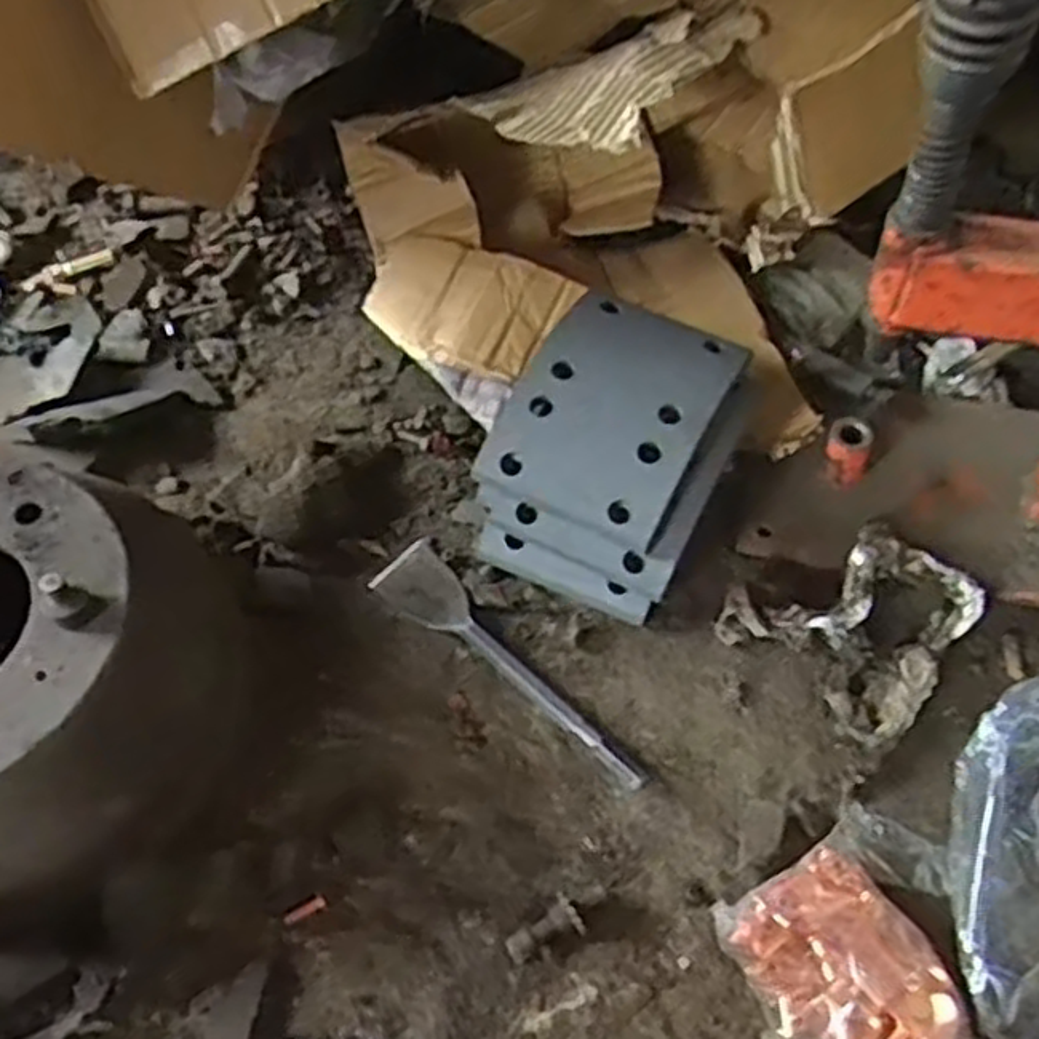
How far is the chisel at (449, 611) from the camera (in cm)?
71.2
